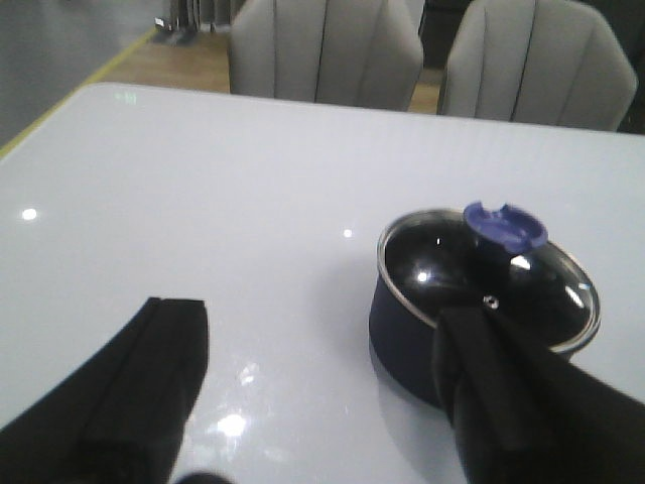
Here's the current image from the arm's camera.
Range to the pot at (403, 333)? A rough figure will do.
about 37 centimetres
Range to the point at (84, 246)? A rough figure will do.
about 50 centimetres
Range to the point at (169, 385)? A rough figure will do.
about 8 centimetres
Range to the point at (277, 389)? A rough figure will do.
about 39 centimetres
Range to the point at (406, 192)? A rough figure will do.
about 66 centimetres
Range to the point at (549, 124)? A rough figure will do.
about 135 centimetres
